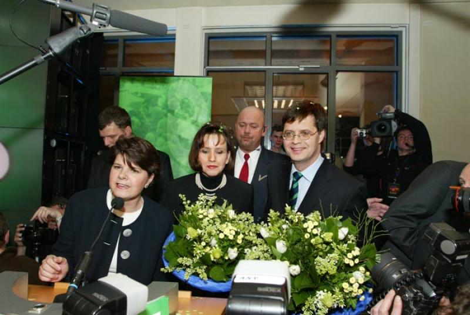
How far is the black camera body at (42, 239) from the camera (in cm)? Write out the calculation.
Edge pixels: (46, 223), (27, 256)
True span ≈ 26.9 cm
Span in pixels = √((46 − 27)² + (256 − 223)²) = 38 px
Focal length ≈ 390 px
Depth = focal length × true span ÷ span in pixels = 390 × 26.9 ÷ 38 = 276.1 cm
